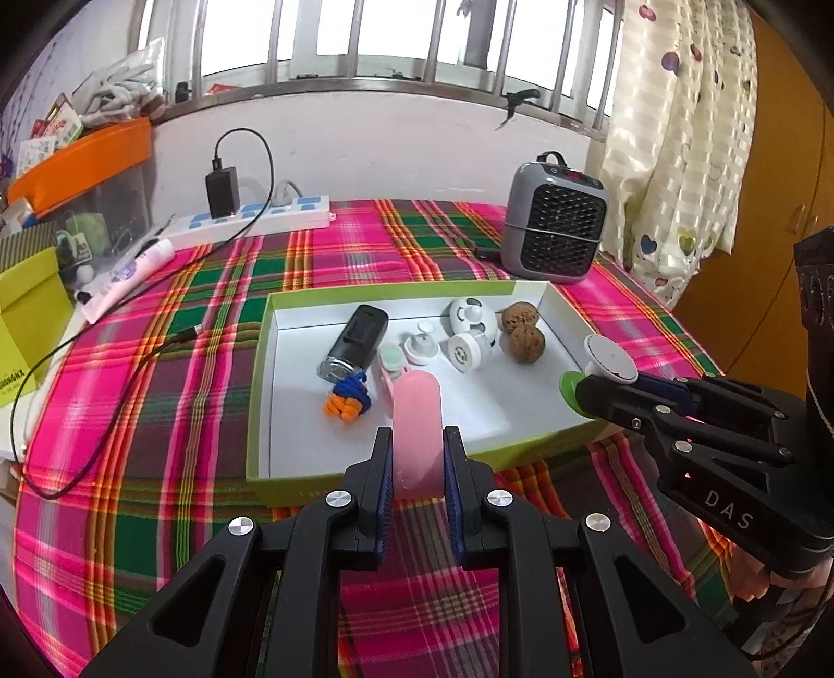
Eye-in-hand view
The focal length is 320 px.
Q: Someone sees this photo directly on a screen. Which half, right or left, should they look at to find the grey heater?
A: right
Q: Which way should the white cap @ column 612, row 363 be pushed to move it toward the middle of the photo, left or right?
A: left
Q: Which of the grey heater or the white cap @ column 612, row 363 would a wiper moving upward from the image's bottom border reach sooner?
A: the white cap
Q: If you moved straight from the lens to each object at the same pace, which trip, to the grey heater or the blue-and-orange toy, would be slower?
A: the grey heater
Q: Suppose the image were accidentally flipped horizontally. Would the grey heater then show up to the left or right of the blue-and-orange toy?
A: left
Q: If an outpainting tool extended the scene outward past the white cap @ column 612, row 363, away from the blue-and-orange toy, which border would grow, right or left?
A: right
